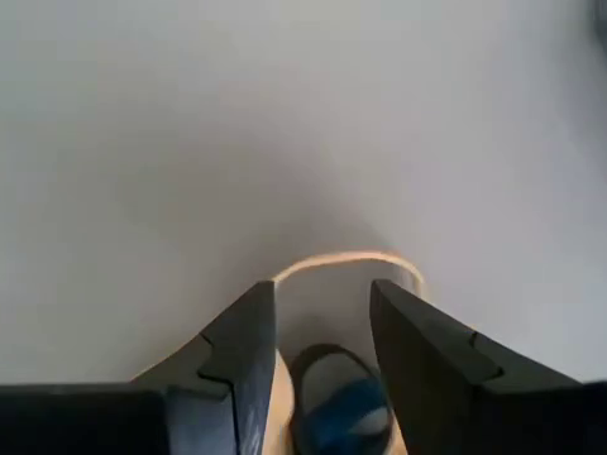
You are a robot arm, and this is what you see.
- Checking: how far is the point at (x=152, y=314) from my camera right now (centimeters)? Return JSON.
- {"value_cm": 13.6}
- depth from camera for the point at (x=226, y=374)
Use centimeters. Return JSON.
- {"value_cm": 6.0}
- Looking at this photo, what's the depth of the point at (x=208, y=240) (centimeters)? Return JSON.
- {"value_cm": 13.3}
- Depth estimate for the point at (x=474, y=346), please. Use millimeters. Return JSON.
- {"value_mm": 70}
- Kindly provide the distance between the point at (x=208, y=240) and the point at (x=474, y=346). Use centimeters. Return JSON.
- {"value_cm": 8.8}
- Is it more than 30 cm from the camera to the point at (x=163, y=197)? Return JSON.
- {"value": false}
